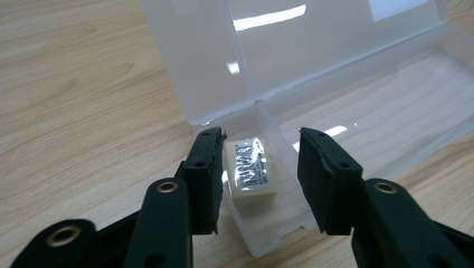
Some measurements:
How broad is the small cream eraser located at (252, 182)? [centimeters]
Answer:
I'd estimate 2.3 centimeters.
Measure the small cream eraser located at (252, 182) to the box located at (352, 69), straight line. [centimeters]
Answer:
Around 11.4 centimeters, point to point.
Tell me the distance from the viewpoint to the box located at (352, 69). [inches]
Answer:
The box located at (352, 69) sits about 6.8 inches away.
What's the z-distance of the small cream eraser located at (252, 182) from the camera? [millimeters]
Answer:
Depth: 123 millimeters.
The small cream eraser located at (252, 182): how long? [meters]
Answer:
That's around 0.033 meters.
